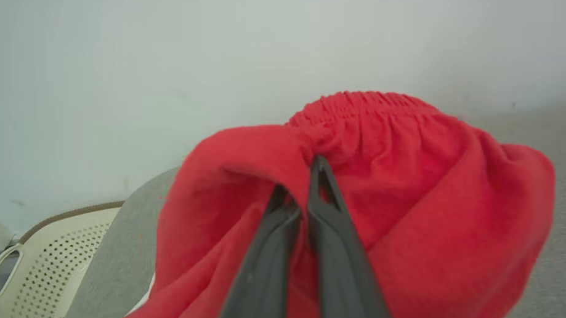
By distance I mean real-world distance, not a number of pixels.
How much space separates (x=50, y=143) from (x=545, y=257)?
62.1cm

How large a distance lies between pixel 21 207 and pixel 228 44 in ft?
1.643

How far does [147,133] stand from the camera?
46.6 centimetres

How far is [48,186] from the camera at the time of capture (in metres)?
0.523

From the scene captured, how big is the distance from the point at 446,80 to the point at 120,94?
0.474 metres

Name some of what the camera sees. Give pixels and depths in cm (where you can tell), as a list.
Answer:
- garment (429, 188)
- pale perforated basket (48, 256): 58.1 cm

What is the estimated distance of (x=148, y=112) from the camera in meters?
0.444

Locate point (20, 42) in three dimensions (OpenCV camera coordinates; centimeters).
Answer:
(-33.4, -14.8, 37.8)

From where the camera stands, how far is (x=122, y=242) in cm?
29.9

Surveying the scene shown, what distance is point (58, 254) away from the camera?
590 mm

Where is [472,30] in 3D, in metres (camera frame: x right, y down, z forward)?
(0.257, -0.176, 0.383)

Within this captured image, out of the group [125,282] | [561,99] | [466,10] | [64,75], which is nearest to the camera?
[125,282]

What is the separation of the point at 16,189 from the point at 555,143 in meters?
0.787

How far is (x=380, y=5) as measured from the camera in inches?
14.30

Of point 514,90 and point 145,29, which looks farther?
point 514,90

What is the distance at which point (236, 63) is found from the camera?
40.3cm

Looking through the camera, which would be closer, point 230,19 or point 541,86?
point 230,19

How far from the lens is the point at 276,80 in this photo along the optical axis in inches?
16.55
